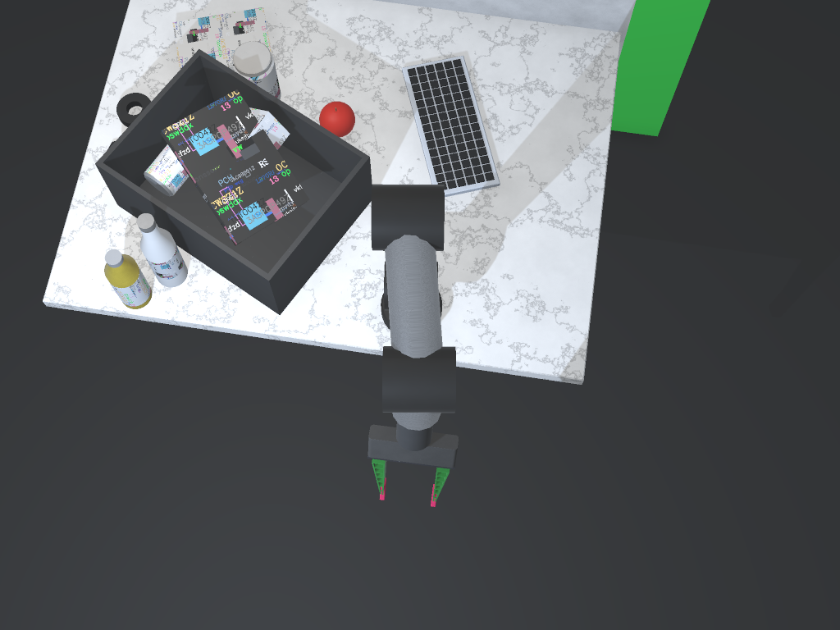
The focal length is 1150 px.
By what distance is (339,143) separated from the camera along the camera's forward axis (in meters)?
2.110

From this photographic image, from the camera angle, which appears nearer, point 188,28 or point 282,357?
point 188,28

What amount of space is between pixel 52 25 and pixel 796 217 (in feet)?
7.379

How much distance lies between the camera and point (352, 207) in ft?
7.144

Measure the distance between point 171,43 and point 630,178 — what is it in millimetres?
1432

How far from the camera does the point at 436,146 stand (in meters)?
2.285

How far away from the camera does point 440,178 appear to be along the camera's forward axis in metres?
2.256

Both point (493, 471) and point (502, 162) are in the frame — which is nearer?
point (502, 162)

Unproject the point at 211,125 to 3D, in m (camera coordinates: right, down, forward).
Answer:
(-0.375, -0.339, 2.068)

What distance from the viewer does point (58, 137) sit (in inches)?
130.54

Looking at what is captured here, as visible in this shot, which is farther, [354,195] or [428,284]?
[354,195]

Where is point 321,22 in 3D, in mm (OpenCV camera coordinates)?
(-206, -610, 2404)

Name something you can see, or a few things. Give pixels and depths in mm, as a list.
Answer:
- book [235,166]: 2071 mm

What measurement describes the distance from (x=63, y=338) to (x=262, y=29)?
45.86 inches

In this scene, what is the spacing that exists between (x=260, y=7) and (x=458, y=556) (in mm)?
1409

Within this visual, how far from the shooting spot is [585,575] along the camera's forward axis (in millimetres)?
2878

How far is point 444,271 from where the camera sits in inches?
86.79

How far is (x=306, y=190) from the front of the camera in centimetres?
226.2
